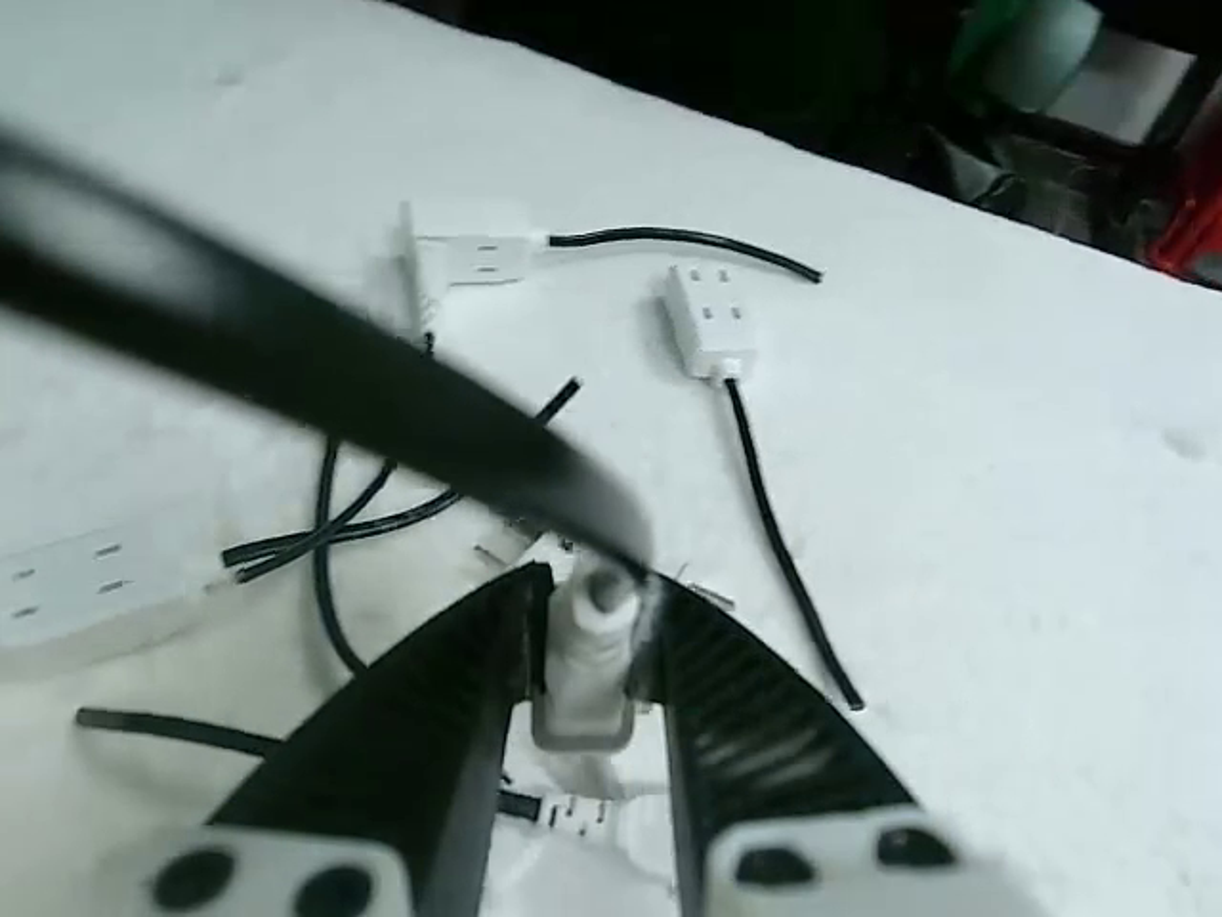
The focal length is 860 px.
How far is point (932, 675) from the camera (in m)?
0.271
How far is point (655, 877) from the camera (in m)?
0.222
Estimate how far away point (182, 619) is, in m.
0.245
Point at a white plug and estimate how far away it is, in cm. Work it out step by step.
Position in the image: (711, 319)
Opposite edges: (675, 331), (746, 309)
Span in the image = √((746 − 675)² + (331 − 309)²) = 74 px
Real span ≈ 2.9 cm
Distance from the camera = focal length × real span ÷ span in the image = 860 × 2.9 ÷ 74 = 33.7 cm
